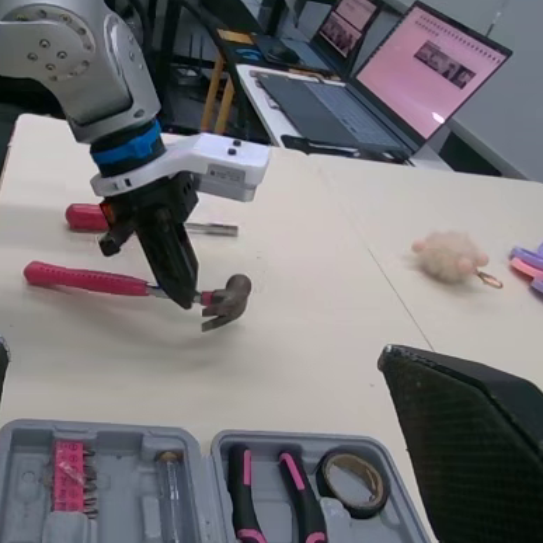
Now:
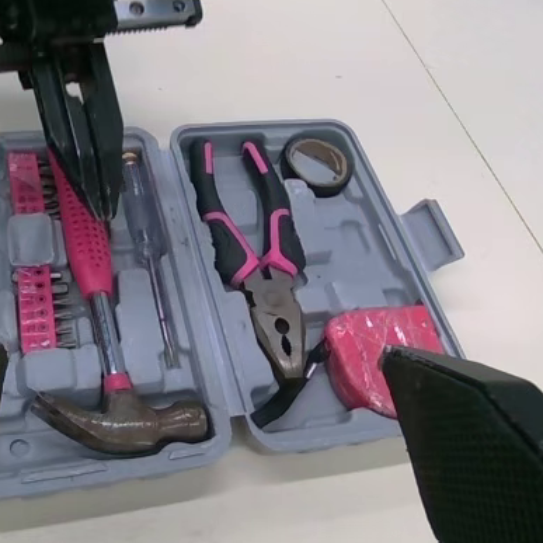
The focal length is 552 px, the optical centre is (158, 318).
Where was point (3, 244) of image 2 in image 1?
[37, 540]
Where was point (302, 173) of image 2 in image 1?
[338, 491]
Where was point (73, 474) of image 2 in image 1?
out of view
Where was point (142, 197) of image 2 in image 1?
[178, 503]
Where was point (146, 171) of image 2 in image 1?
[185, 476]
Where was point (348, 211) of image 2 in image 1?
[385, 537]
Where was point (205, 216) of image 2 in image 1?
[240, 533]
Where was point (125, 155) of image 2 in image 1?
[165, 454]
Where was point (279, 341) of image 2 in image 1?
out of view
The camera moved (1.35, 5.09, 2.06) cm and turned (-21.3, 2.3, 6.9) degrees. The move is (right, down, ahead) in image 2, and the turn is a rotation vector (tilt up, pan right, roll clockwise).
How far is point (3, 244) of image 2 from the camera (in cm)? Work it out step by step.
In image 1: (37, 540)
Lens distortion: small
Corrected for the turn = (37, 540) rotated by (21.3, -2.3, -6.9) degrees = (37, 338)
Parallax in y = 338 - 244 = 94 px
Pixels from centre = 338 - 318 = 20 px
Depth = (focal length · move down - pixels from centre · move ahead) / parallax = (552 · 5.09 - 20 · 2.06) / 94 = (2809.68 - 41.2) / 94 = 2768.48 / 94 = 29.5 cm
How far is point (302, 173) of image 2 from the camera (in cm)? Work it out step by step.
In image 1: (338, 491)
Lens distortion: small
Corrected for the turn = (338, 491) rotated by (21.3, -2.3, -6.9) degrees = (314, 260)
Parallax in y = 260 - 173 = 87 px
Pixels from centre = 260 - 318 = -58 px
Depth = (focal length · move down - pixels from centre · move ahead) / parallax = (552 · 5.09 - (-58) · 2.06) / 87 = (2809.68 - (-119.48)) / 87 = 2929.16 / 87 = 33.7 cm
